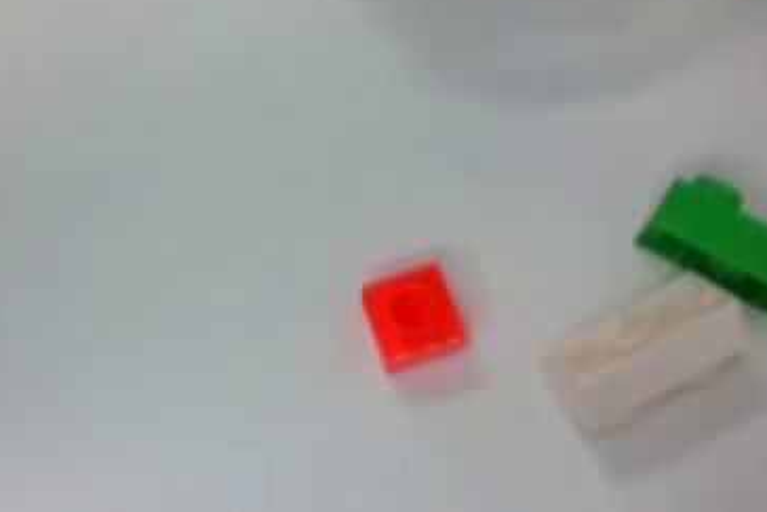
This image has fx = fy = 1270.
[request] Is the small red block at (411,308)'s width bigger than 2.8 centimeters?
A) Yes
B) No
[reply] B
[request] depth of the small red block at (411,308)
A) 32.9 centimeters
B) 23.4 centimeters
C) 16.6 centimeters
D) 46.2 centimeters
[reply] B
